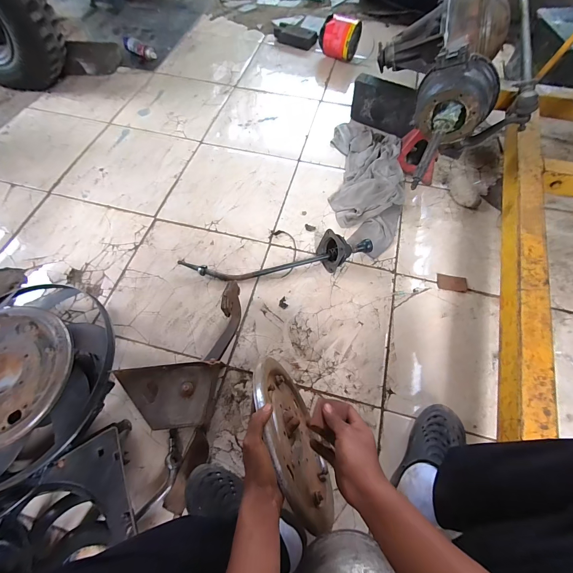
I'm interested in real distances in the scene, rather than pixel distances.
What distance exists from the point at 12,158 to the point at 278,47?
113.9cm

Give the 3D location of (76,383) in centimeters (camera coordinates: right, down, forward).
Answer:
(-45.9, 21.1, 63.0)

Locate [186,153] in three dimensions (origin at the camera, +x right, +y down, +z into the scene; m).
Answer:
(-0.360, -0.478, 1.042)

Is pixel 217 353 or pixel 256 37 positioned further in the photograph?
pixel 256 37

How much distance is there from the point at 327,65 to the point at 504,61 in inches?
30.62

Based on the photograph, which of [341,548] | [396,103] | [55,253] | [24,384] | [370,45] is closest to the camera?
[341,548]

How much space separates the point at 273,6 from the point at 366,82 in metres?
0.92

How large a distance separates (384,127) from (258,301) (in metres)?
0.82

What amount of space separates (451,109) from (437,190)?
0.33 m

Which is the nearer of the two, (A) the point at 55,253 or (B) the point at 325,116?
(A) the point at 55,253

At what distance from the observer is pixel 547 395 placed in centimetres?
55.7

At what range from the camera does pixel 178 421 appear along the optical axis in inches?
24.68

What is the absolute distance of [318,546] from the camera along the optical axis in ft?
1.80

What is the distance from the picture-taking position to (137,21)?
1.32 meters

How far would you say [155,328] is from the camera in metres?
0.78

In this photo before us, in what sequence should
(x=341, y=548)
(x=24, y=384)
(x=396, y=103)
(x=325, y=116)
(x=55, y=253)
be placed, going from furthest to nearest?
(x=325, y=116)
(x=396, y=103)
(x=55, y=253)
(x=24, y=384)
(x=341, y=548)

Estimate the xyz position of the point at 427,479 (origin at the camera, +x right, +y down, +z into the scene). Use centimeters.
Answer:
(25.9, 35.6, 53.2)

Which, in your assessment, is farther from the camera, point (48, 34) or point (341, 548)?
point (48, 34)

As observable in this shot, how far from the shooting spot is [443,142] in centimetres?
77.6

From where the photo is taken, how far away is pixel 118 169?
0.99 m

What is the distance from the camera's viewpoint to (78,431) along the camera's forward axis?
0.59 meters

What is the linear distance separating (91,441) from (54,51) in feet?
4.14

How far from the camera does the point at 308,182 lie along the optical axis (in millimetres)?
1016
